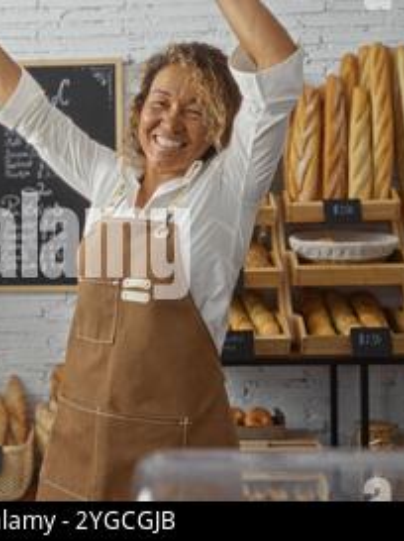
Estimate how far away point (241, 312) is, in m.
3.30
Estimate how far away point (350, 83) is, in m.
3.50
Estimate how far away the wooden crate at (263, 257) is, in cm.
326.2
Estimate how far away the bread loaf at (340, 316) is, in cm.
333.8
